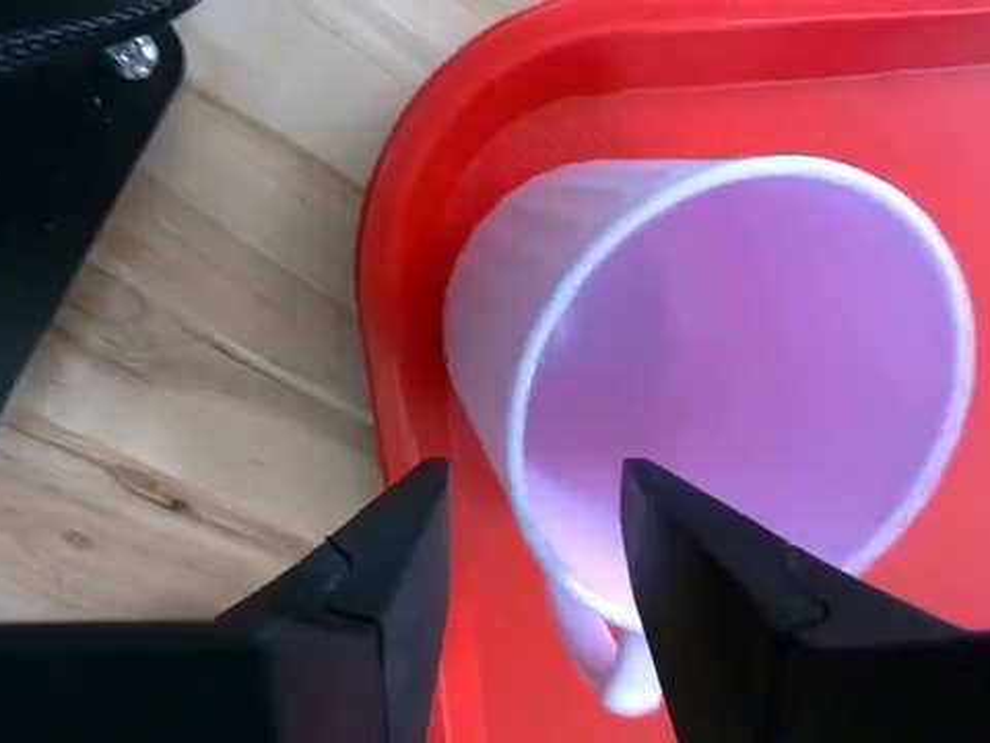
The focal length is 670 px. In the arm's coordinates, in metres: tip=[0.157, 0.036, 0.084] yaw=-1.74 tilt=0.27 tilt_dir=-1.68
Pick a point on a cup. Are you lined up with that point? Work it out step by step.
Cup: at (710, 312)
Spot straight below the gripper: (534, 481)
Gap right in the picture: about 0.067 m
Gap up in the picture: about 0.013 m
Picture right, in the arm's axes = (cos(yaw), sin(yaw)) = (cos(-1.74), sin(-1.74)) = (-0.168, -0.986)
Picture up, in the arm's axes = (-sin(yaw), cos(yaw)) = (0.986, -0.168)
Move = gap right * picture right + gap up * picture up = 0.067 * (-0.168, -0.986) + 0.013 * (0.986, -0.168) = (0.002, -0.068) m
Target = tip + move = (0.157, 0.036) + (0.002, -0.068) = (0.159, -0.032) m
Distance to move = sqrt(0.002^2 + (-0.068)^2) = 0.068 m
Lined up (within 0.02 m)? 0.068 >= 0.02, so no
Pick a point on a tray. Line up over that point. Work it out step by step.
Tray: at (966, 95)
Spot straight below the gripper: (534, 481)
Gap right in the picture: about 0.168 m
Gap up in the picture: about 0.069 m
Picture right, in the arm's axes = (cos(yaw), sin(yaw)) = (cos(-1.74), sin(-1.74)) = (-0.168, -0.986)
Picture up, in the arm's axes = (-sin(yaw), cos(yaw)) = (0.986, -0.168)
Move = gap right * picture right + gap up * picture up = 0.168 * (-0.168, -0.986) + 0.069 * (0.986, -0.168) = (0.040, -0.177) m
Target = tip + move = (0.157, 0.036) + (0.040, -0.177) = (0.197, -0.141) m
Distance to move = sqrt(0.040^2 + (-0.177)^2) = 0.181 m
Lined up before moving (within 0.02 m)? 0.181 >= 0.02, so no
